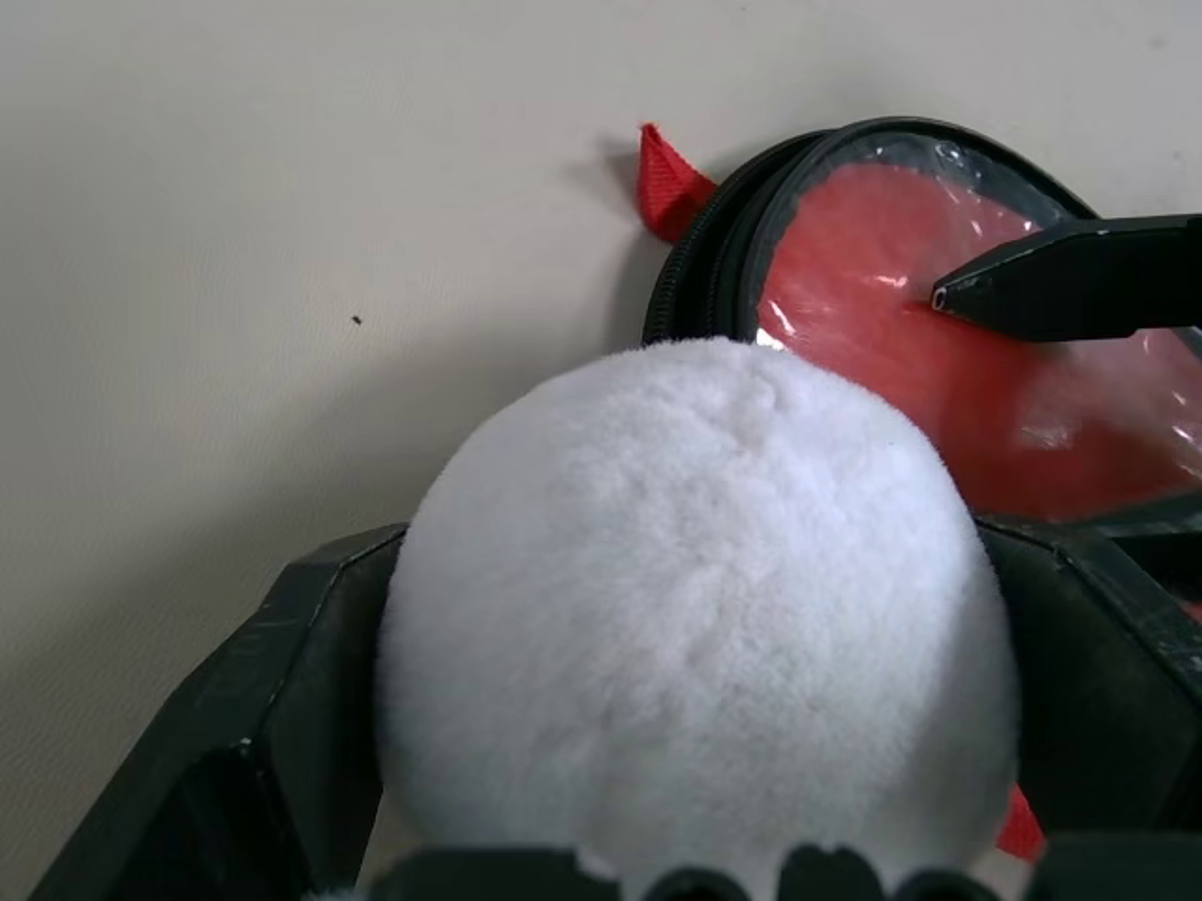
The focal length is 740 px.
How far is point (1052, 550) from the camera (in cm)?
7.5
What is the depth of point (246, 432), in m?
0.119
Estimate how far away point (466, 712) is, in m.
0.069
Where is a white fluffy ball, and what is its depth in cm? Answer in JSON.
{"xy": [697, 599], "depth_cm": 6.8}
